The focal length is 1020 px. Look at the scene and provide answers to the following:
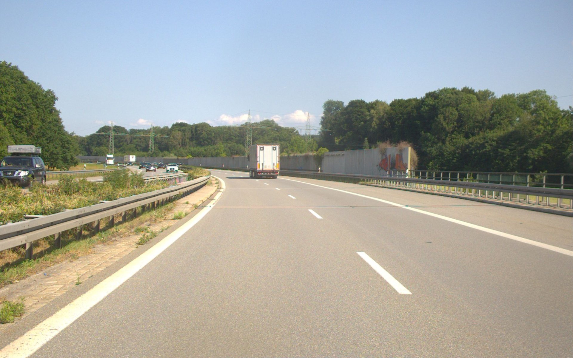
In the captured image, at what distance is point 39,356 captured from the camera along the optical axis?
8.21 metres

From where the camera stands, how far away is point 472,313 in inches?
415

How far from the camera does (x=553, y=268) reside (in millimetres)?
15282

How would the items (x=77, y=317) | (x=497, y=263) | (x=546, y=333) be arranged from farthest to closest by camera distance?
(x=497, y=263) → (x=77, y=317) → (x=546, y=333)

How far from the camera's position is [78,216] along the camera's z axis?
16025 millimetres

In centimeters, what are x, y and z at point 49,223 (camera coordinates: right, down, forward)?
(-321, 65, 1399)

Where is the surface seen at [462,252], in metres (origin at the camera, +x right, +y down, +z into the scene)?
(3.17, 1.36, 18.23)

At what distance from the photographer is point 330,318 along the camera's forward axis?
10.3 m

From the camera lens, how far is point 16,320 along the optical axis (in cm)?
995

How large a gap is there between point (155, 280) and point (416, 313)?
4.36 m

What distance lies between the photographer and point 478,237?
22.0 meters

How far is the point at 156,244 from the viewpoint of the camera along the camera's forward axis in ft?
64.1

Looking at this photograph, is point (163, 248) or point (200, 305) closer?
point (200, 305)

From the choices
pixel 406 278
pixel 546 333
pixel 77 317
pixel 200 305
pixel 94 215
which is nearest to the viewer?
pixel 546 333

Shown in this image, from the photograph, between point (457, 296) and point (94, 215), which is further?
point (94, 215)

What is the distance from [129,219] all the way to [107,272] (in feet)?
35.8

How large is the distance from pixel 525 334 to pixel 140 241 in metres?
12.4

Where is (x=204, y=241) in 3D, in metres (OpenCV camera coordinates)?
(-1.60, 1.32, 20.54)

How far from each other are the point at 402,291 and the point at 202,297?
2434 mm

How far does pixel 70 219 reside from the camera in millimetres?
15817

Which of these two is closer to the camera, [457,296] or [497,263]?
[457,296]

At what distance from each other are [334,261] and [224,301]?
16.9 ft

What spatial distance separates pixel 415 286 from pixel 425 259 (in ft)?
13.4
